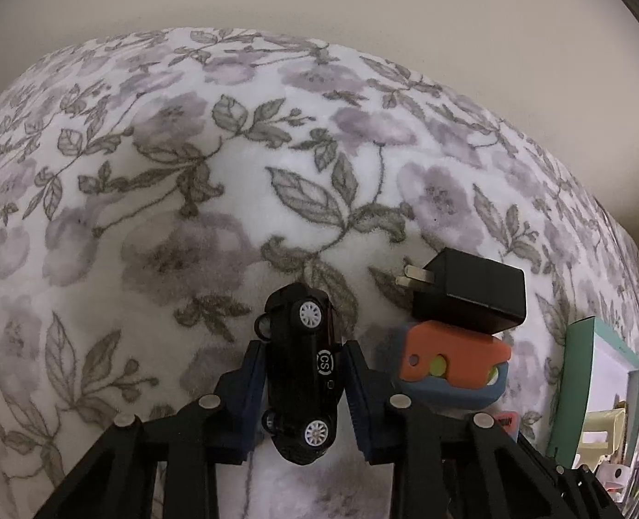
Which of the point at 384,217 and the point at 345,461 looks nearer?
the point at 345,461

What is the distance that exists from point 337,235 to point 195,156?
104 millimetres

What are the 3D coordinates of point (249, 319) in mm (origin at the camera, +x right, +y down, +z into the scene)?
(-33, 28, 129)

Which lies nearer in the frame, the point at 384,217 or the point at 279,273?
the point at 279,273

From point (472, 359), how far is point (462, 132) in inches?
8.23

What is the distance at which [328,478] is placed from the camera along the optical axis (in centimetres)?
10.5

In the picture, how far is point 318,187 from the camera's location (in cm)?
16.6

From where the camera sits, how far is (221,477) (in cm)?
9.6

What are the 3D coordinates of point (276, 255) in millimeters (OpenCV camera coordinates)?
(-22, -2, 144)

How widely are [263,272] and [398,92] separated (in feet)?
0.719

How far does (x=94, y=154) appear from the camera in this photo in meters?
0.152

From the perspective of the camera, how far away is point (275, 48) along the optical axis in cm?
23.7

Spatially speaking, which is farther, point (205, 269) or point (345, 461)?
point (205, 269)

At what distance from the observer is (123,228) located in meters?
0.134

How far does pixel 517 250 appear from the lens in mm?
181

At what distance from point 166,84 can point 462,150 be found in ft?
0.877

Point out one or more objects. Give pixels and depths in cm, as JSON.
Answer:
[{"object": "flowered blanket", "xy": [164, 236], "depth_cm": 13.7}, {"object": "black toy car", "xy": [302, 374], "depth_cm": 9.7}]

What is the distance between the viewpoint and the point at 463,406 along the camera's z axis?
11.8 cm
